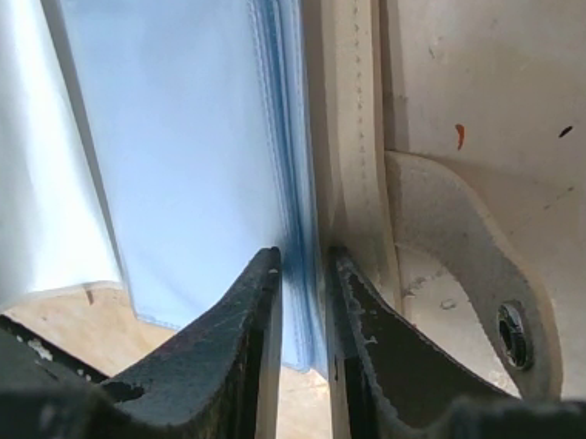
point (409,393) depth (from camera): 0.07 metres
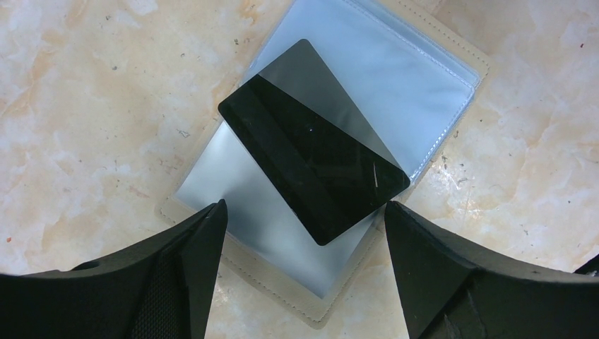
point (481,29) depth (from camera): 0.15 metres
